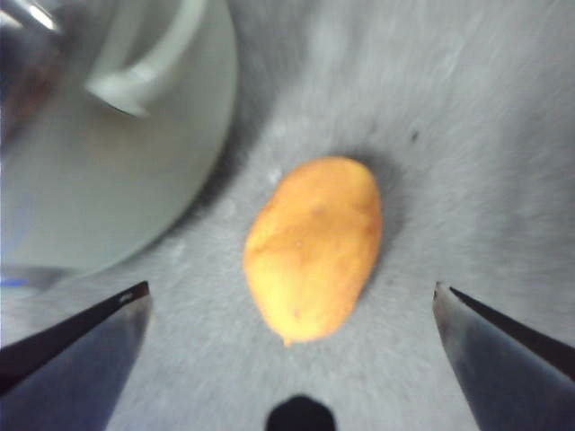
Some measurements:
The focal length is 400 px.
the orange-brown potato distance along gripper axis ... 0.053 m
the orange-brown potato left-right offset ... 0.010 m right
